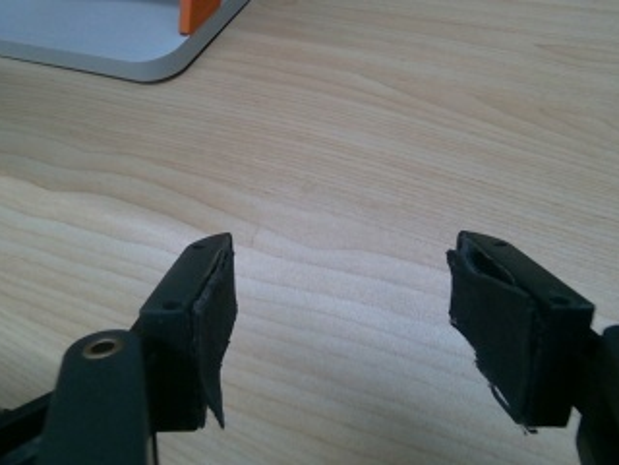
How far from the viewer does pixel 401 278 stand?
0.16 m

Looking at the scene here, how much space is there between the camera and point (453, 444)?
125 mm

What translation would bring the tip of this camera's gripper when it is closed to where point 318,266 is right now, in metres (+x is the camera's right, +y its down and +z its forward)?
(-0.005, 0.005, 0.052)

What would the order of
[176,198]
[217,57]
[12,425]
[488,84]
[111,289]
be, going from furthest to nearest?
[217,57]
[488,84]
[176,198]
[111,289]
[12,425]

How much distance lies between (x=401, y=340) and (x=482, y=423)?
35 mm

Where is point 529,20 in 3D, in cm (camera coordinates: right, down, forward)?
(13.2, -12.8, 25.2)

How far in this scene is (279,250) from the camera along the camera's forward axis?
0.17 metres

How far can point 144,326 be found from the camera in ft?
0.23

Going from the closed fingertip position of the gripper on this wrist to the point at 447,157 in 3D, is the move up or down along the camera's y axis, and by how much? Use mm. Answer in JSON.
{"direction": "up", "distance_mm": 43}

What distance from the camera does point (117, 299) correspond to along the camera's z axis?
162 millimetres

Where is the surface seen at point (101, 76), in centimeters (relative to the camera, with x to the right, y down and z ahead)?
(-12.5, -9.4, 25.0)

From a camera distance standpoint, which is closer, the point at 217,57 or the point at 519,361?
the point at 519,361

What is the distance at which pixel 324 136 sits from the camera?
207mm

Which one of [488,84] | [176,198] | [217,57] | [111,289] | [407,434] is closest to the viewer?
[407,434]

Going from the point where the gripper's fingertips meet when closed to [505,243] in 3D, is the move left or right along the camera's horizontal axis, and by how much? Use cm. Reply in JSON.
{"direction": "right", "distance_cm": 3.5}

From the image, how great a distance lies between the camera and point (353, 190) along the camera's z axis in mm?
185

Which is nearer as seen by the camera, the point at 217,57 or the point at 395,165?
the point at 395,165

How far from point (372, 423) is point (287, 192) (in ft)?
0.33

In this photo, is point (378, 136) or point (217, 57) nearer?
point (378, 136)

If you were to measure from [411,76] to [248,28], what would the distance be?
0.370 ft

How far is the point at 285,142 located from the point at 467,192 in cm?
8.8

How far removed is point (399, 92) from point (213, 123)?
99mm

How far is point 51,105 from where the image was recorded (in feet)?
0.78

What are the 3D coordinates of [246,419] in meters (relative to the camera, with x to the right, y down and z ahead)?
(-0.020, 0.060, 0.134)

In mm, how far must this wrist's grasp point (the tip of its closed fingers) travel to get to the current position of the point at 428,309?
55

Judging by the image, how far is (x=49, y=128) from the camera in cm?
22.5

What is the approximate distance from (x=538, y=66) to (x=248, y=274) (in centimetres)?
19.2
